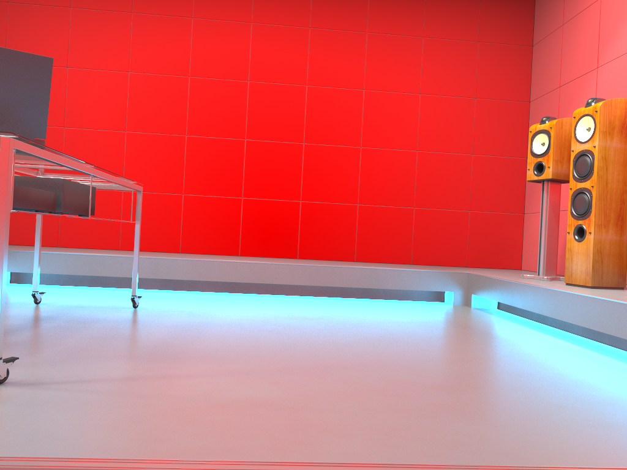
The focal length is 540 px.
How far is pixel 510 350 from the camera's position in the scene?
2.35 metres

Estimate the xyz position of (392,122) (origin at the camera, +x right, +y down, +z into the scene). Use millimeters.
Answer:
(693, -987, 4744)

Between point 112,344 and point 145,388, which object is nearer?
point 145,388

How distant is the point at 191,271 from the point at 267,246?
97 cm

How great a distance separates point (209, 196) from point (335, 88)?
56.5 inches

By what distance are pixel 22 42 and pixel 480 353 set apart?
171 inches

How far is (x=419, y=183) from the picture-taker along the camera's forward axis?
15.6 feet

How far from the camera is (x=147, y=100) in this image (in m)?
4.57

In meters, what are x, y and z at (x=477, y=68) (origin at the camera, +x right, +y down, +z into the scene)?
(1.46, -1.48, 4.81)

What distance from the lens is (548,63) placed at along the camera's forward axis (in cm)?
456

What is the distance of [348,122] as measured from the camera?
15.5ft

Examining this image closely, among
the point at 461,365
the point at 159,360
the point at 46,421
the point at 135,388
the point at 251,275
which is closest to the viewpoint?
the point at 46,421

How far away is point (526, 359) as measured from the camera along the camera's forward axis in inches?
86.2

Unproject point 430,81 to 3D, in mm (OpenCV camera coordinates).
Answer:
(1024, -1353, 4769)

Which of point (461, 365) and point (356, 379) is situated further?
point (461, 365)

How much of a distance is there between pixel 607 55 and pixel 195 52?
3.16 meters

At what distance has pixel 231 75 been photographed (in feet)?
15.2

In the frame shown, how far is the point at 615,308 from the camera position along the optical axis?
7.50ft

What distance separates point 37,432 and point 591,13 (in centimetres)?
435

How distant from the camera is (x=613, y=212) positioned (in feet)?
9.61

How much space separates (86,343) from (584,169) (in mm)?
2634

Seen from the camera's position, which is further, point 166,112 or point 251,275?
point 166,112

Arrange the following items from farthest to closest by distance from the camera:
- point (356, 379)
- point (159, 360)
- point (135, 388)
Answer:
point (159, 360)
point (356, 379)
point (135, 388)
